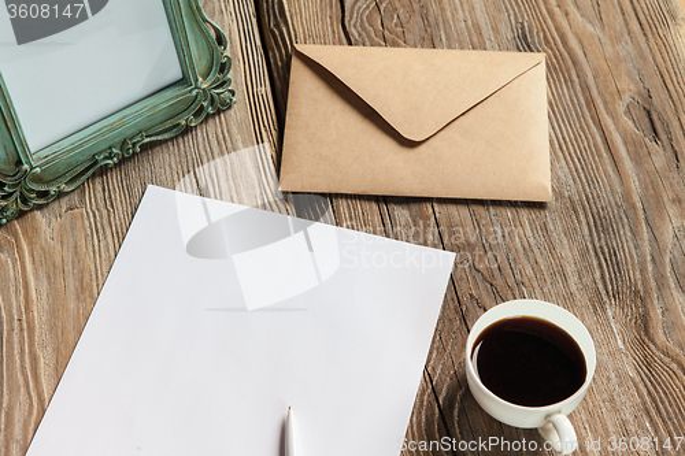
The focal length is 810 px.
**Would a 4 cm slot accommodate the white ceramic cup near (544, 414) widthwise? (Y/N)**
N

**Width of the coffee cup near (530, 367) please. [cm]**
The coffee cup near (530, 367): about 7.5 cm.

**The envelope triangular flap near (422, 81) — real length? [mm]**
168 mm.

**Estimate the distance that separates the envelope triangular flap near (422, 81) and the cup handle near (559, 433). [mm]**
approx 257 mm

